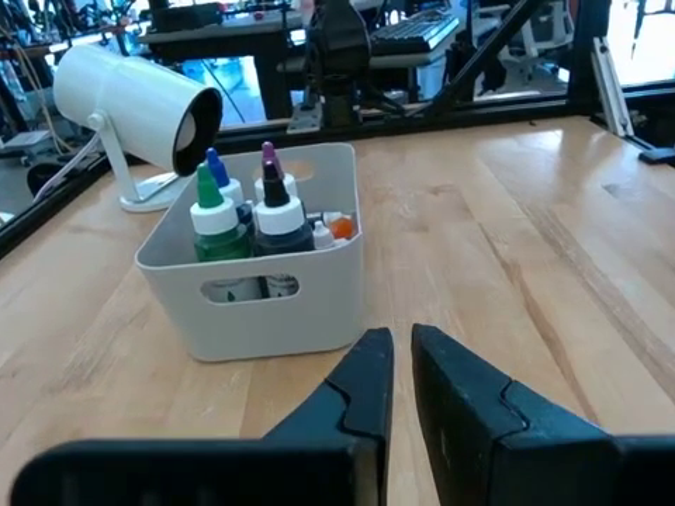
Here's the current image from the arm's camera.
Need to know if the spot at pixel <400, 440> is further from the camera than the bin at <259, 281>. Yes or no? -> No.
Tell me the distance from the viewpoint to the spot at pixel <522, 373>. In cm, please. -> 26.7 centimetres.
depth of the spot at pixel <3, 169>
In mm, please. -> 3588 millimetres.
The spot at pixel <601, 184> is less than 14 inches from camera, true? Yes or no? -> No.
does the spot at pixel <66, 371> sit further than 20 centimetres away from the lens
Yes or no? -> Yes.
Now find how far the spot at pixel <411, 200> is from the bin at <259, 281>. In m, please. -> 0.257 metres.
